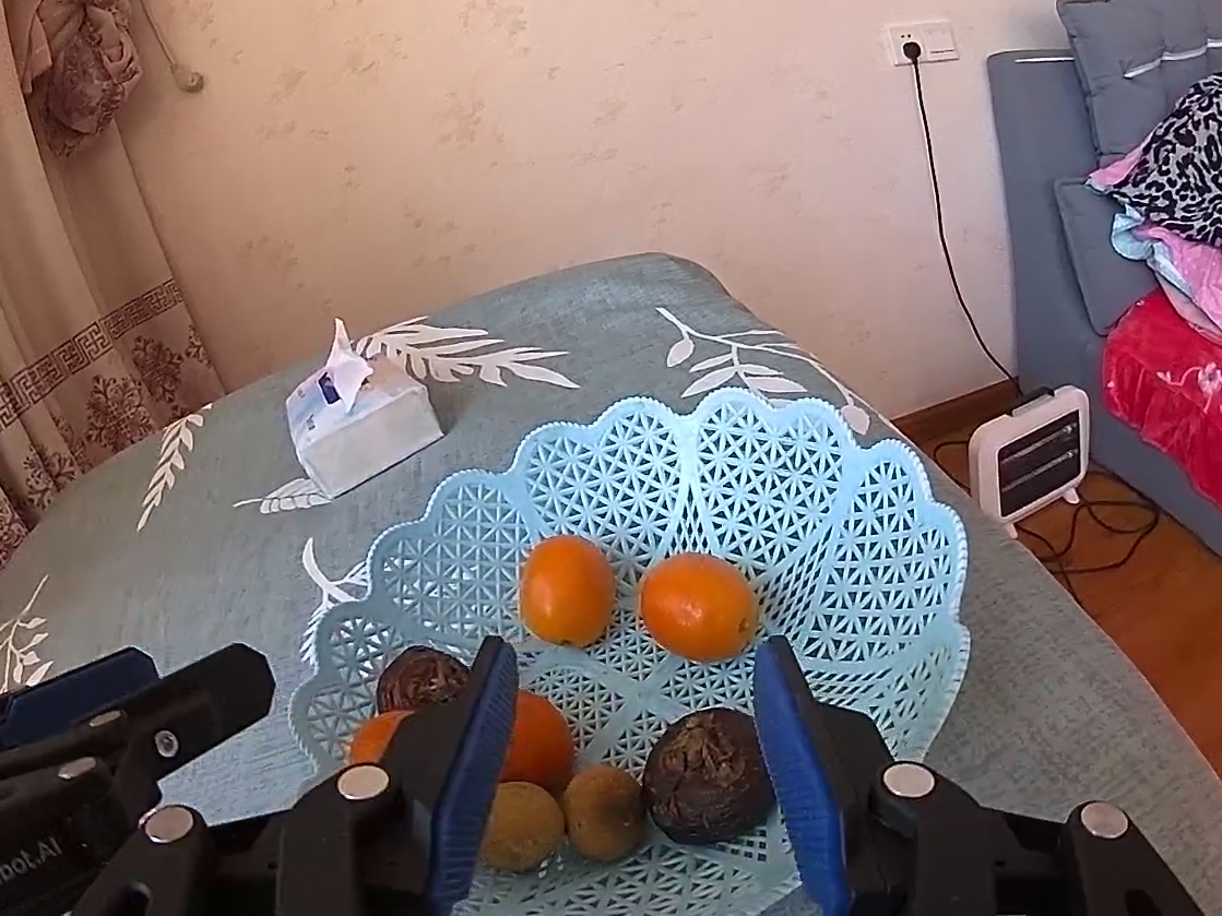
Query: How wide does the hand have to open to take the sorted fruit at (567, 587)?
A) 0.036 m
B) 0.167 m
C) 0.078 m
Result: A
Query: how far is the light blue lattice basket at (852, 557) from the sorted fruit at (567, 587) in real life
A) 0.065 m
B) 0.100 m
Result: B
